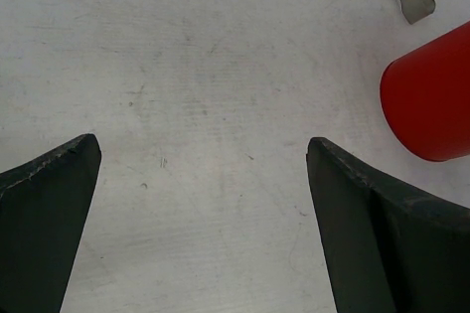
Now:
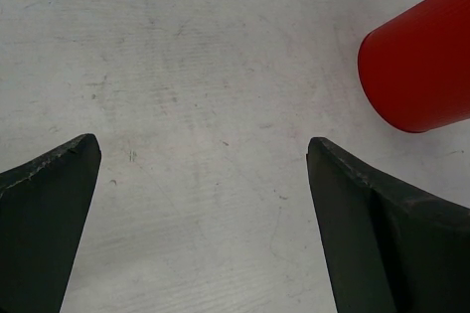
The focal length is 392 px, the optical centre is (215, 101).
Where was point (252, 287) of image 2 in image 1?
[270, 299]
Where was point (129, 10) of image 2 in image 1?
[167, 27]
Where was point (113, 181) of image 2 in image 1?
[144, 184]
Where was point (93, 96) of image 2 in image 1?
[130, 104]
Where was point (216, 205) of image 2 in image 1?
[238, 215]
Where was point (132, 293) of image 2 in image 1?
[156, 293]
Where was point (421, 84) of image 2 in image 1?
[442, 113]
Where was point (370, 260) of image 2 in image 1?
on the gripper
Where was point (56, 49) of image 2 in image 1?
[99, 58]
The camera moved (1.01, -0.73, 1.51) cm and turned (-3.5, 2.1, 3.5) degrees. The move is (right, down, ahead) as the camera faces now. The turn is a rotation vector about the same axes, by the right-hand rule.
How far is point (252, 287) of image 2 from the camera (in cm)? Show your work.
Same point in image 1: (270, 299)
Lens distortion: small
With the camera's turn undone = (270, 299) rotated by (3.5, -2.1, -3.5) degrees = (265, 266)
Parallax in y = 266 − 287 = -21 px
Pixels from centre = 266 − 101 = 165 px
Depth = (focal length × move down − pixels from centre × move ahead) ÷ parallax = (392 × (-0.73) − 165 × 1.51) ÷ (-21) = (-286.16 − 249.15) ÷ (-21) = -535.31 ÷ (-21) = 25.5 cm
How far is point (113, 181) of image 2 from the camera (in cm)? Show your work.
Same point in image 1: (144, 184)
Lens distortion: small
With the camera's turn undone = (144, 184) rotated by (3.5, -2.1, -3.5) degrees = (134, 164)
Parallax in x = 134 − 113 = 21 px
Pixels from centre = 134 − 215 = -81 px
Depth = (focal length × move right − pixels from centre × move ahead) ÷ parallax = (392 × 1.01 − (-81) × 1.51) ÷ 21 = (395.92 − (-122.31)) ÷ 21 = 518.23 ÷ 21 = 24.7 cm
